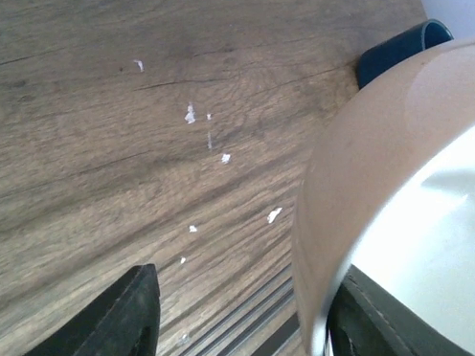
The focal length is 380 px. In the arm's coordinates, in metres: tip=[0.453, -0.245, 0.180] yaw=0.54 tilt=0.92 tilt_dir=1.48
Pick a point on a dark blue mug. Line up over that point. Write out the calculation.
Dark blue mug: pixel (399, 51)
Going straight down, the gripper lands at: (242, 286)
Error right in the image: about 0.291 m
Error up in the image: about 0.213 m
Image right, in the arm's axes = (cos(yaw), sin(yaw)) = (cos(0.54), sin(0.54)) = (0.858, 0.514)
Image up, in the arm's axes = (-sin(yaw), cos(yaw)) = (-0.514, 0.858)
Move = error right * image right + error up * image up = 0.291 * (0.858, 0.514) + 0.213 * (-0.514, 0.858) = (0.140, 0.332) m
Target = tip + move = (0.453, -0.245) + (0.140, 0.332) = (0.593, 0.087) m
Distance to move = sqrt(0.140^2 + 0.332^2) = 0.360 m
Lined up before the move (within 0.02 m)? 0.360 >= 0.02, so no
